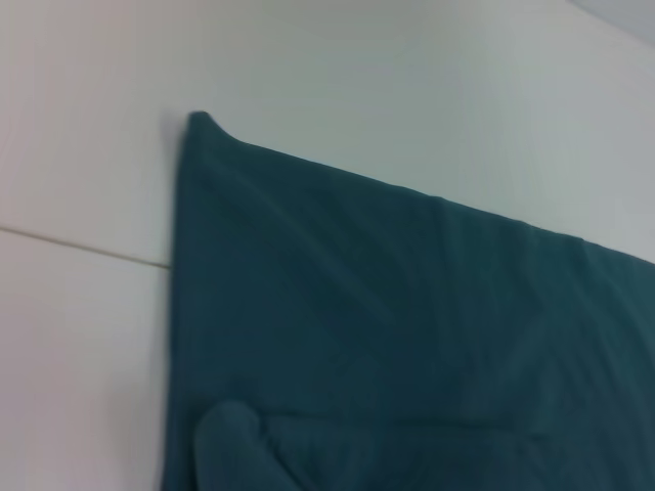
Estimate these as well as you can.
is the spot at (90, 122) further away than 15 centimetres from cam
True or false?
true
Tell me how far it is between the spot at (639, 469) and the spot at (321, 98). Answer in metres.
That's roughly 0.317 metres.
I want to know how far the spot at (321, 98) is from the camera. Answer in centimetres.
The spot at (321, 98) sits about 45.5 centimetres away.
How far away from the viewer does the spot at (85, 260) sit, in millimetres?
It's 291 millimetres away.
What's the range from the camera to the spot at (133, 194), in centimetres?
That's 32.5 centimetres.
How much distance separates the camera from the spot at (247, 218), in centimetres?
Roughly 34.9 centimetres from the viewpoint.
